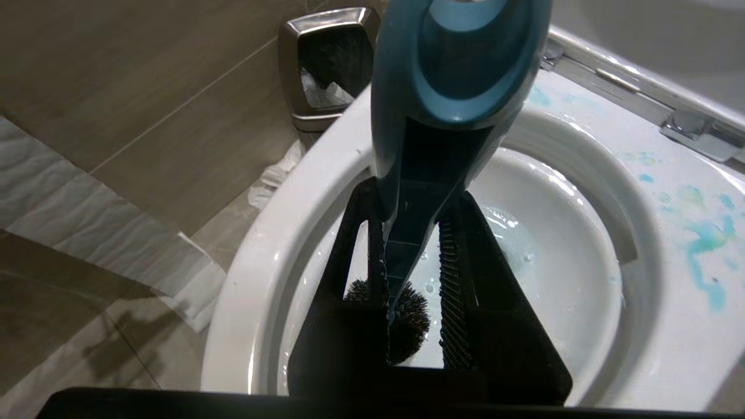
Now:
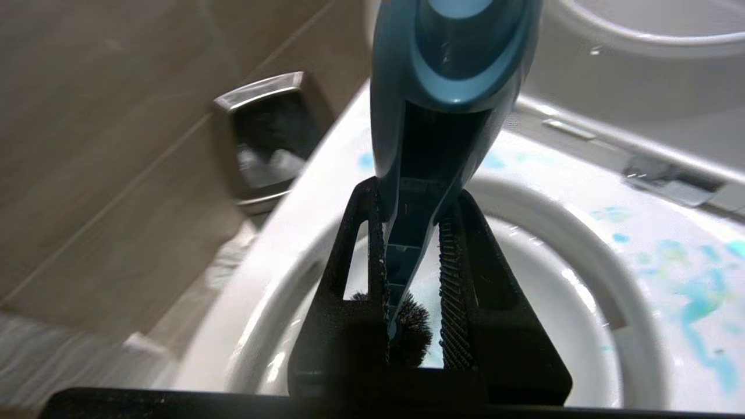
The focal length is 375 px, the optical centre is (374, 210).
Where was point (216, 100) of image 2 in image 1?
[286, 24]
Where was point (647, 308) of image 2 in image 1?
[658, 237]
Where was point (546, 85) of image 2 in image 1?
[606, 29]
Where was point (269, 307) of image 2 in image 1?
[328, 192]
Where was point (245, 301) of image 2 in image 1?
[310, 181]
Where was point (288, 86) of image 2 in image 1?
[353, 20]
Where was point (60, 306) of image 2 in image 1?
[127, 192]
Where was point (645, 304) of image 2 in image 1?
[657, 233]
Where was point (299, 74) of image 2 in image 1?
[365, 10]
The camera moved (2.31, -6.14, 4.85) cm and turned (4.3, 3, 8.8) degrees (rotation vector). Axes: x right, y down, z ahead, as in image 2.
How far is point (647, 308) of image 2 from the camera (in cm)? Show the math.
Same point in image 1: (658, 237)
Lens distortion: small
Corrected for the turn = (658, 237) rotated by (-4.3, -3, -8.8) degrees = (632, 223)
Parallax in y = 223 − 308 = -85 px
Pixels from centre = 223 − 210 = 13 px
Depth = (focal length × move down − pixels from centre × move ahead) ÷ parallax = (375 × (-6.14) − 13 × 4.85) ÷ (-85) = (-2302.5 − 63.05) ÷ (-85) = -2365.55 ÷ (-85) = 27.8 cm
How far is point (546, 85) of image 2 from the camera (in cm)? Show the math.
Same point in image 1: (606, 29)
Lens distortion: small
Corrected for the turn = (606, 29) rotated by (-4.3, -3, -8.8) degrees = (546, 37)
Parallax in y = 37 − 85 = -48 px
Pixels from centre = 37 − 210 = -173 px
Depth = (focal length × move down − pixels from centre × move ahead) ÷ parallax = (375 × (-6.14) − (-173) × 4.85) ÷ (-48) = (-2302.5 − (-839.05)) ÷ (-48) = -1463.45 ÷ (-48) = 30.5 cm
